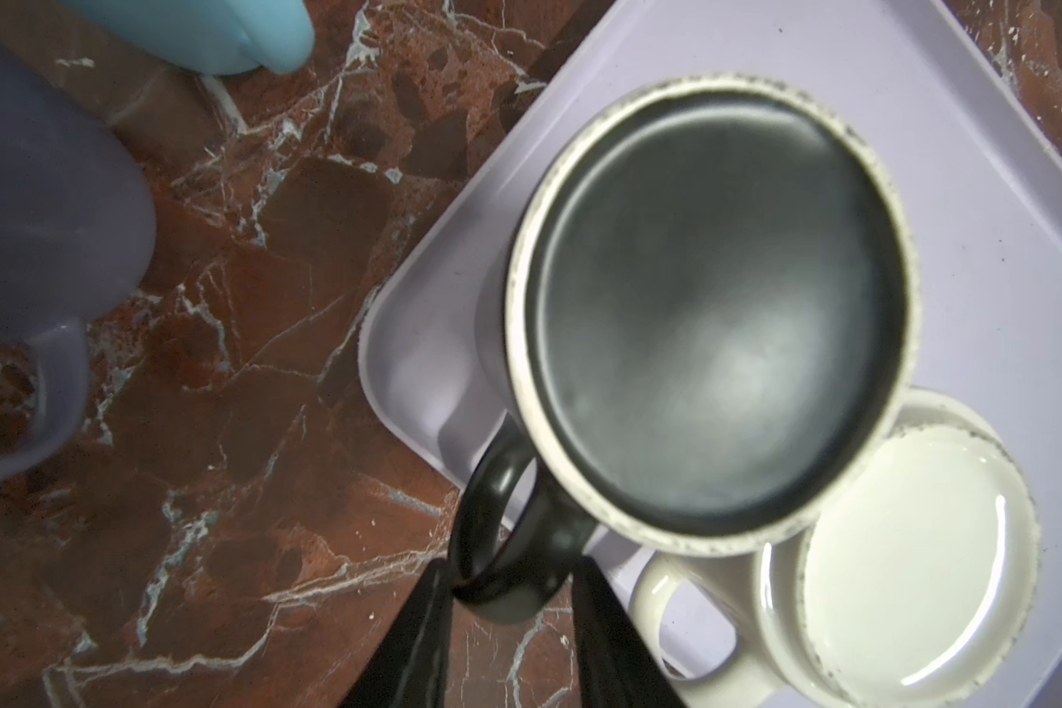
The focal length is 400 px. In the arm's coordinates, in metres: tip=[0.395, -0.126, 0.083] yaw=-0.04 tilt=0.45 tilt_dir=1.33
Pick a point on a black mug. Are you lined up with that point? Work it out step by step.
Black mug: at (707, 288)
Spot straight below the gripper: (511, 582)
Error right in the picture ≈ 0.032 m
Error up in the picture ≈ 0.062 m
Picture right, in the arm's axes = (cos(yaw), sin(yaw)) = (cos(-0.04), sin(-0.04)) = (0.999, -0.040)
Picture up, in the arm's axes = (-sin(yaw), cos(yaw)) = (0.040, 0.999)
Move = error right * picture right + error up * picture up = 0.032 * (0.999, -0.040) + 0.062 * (0.040, 0.999) = (0.034, 0.061) m
Goal = tip + move = (0.395, -0.126) + (0.034, 0.061) = (0.429, -0.065) m
Distance to move = sqrt(0.034^2 + 0.061^2) = 0.070 m
Lined up (within 0.02 m)? 0.070 >= 0.02, so no
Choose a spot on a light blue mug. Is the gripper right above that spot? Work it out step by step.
Light blue mug: at (207, 35)
Spot straight below the gripper: (511, 582)
Error right in the picture ≈ -0.087 m
Error up in the picture ≈ 0.138 m
Picture right, in the arm's axes = (cos(yaw), sin(yaw)) = (cos(-0.04), sin(-0.04)) = (0.999, -0.040)
Picture up, in the arm's axes = (-sin(yaw), cos(yaw)) = (0.040, 0.999)
Move = error right * picture right + error up * picture up = -0.087 * (0.999, -0.040) + 0.138 * (0.040, 0.999) = (-0.081, 0.141) m
Goal = tip + move = (0.395, -0.126) + (-0.081, 0.141) = (0.314, 0.015) m
Distance to move = sqrt((-0.081)^2 + 0.141^2) = 0.163 m
Lined up (within 0.02 m)? 0.163 >= 0.02, so no
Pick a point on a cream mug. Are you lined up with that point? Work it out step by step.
Cream mug: at (876, 610)
Spot straight below the gripper: (511, 582)
Error right in the picture ≈ 0.088 m
Error up in the picture ≈ -0.007 m
Picture right, in the arm's axes = (cos(yaw), sin(yaw)) = (cos(-0.04), sin(-0.04)) = (0.999, -0.040)
Picture up, in the arm's axes = (-sin(yaw), cos(yaw)) = (0.040, 0.999)
Move = error right * picture right + error up * picture up = 0.088 * (0.999, -0.040) + (-0.007) * (0.040, 0.999) = (0.088, -0.011) m
Goal = tip + move = (0.395, -0.126) + (0.088, -0.011) = (0.483, -0.137) m
Distance to move = sqrt(0.088^2 + (-0.011)^2) = 0.089 m
Lined up (within 0.02 m)? 0.089 >= 0.02, so no
